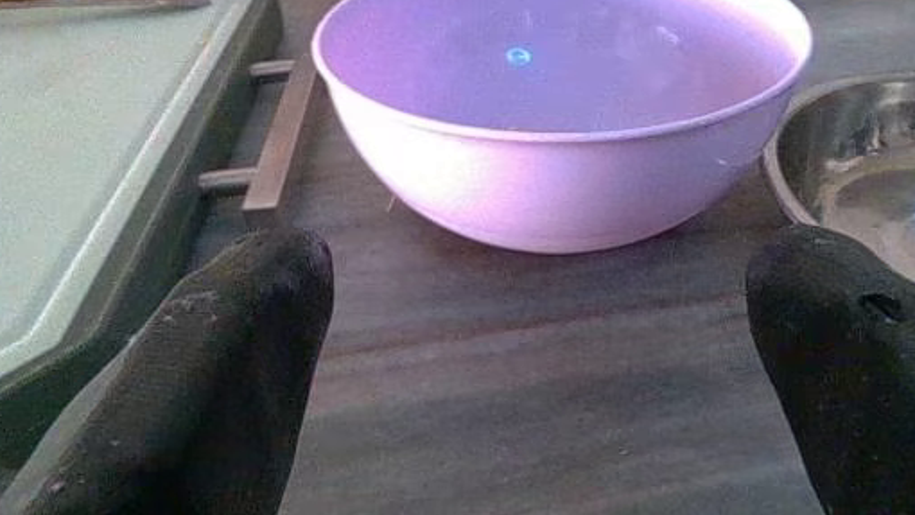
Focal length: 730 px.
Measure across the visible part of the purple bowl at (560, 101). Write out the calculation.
Real size ≈ 11.2 cm
Opposite edges: (332, 101), (788, 101)
Size in pixels = 788 - 332 = 456 px
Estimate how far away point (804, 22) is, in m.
0.20
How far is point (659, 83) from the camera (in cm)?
24.2
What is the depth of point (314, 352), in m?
0.10
